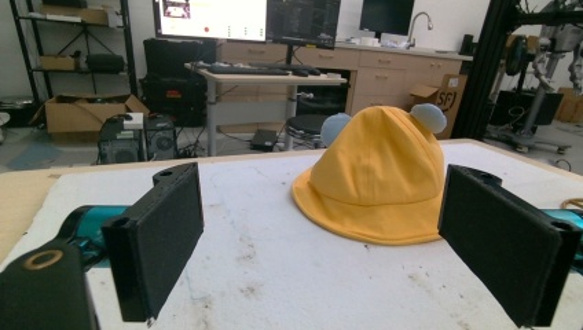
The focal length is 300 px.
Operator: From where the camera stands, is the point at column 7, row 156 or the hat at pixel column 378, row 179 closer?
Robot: the hat at pixel column 378, row 179
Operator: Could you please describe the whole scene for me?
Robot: A yellow brimmed hat with two bluish-grey pom-poms rests on a scuffed white tabletop, with black gripper fingers on either side of the view. Behind it is a cluttered workspace with monitors, a desk, wooden cabinets with a sink faucet, shelving and cardboard boxes.
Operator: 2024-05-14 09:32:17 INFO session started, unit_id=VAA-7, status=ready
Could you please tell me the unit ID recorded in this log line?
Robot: The unit ID is VAA-7.
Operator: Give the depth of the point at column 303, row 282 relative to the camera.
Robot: 0.25 m
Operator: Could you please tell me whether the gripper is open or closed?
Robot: It is open.
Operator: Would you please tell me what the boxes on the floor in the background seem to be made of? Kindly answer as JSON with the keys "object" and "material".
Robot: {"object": "boxes on the floor", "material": "cardboard"}
